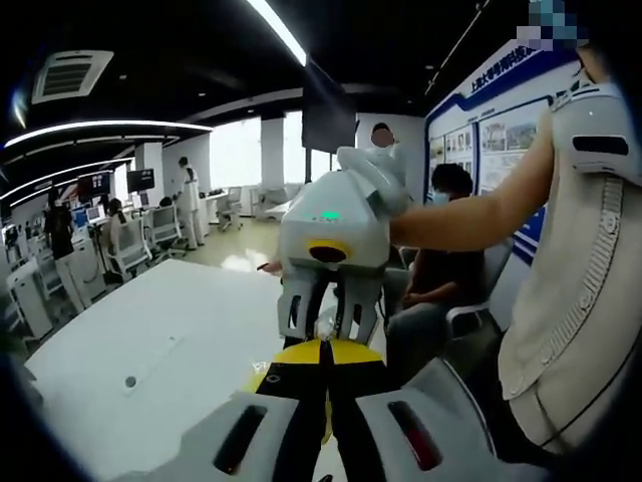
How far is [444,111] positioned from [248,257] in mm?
3880

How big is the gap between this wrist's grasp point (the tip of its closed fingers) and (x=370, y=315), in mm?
52

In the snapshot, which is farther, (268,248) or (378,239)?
(268,248)

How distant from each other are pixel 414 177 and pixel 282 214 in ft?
10.944

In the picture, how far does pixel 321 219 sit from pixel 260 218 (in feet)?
16.845

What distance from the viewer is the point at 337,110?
834 mm

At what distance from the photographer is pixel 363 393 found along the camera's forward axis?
5.7cm

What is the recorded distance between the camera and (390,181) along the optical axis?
125 millimetres

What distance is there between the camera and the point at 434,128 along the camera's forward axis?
10.484ft

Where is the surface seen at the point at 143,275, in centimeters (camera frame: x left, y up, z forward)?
(95.5, -18.1, 80.3)

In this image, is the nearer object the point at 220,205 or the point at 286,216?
the point at 286,216

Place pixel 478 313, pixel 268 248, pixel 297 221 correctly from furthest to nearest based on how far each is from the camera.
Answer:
pixel 268 248
pixel 478 313
pixel 297 221

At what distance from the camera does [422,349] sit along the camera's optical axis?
84.4 centimetres

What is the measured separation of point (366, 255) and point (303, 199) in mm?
54

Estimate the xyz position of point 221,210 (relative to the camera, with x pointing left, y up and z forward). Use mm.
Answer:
(2369, 700, 4394)

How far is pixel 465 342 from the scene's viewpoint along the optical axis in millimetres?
838

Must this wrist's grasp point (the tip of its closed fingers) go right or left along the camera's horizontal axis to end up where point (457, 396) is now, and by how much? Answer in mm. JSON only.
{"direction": "right", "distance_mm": 209}

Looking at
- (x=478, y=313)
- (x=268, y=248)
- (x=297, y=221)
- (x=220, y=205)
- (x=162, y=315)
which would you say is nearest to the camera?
(x=297, y=221)

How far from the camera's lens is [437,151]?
10.392ft

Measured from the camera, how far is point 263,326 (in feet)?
1.918

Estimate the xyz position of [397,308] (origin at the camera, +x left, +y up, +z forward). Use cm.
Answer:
(-41.4, -38.6, 112.2)

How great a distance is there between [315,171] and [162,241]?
11.604ft

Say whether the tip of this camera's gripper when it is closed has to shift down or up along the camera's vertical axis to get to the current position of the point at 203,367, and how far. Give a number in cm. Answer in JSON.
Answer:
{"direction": "down", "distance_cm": 27.0}

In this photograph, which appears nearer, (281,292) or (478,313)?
(281,292)

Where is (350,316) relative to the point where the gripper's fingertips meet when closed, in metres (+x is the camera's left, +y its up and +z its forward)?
(-0.023, -0.010, 0.037)

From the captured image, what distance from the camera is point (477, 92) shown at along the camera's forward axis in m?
1.419

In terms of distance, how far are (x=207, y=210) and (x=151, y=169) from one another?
1.839 m
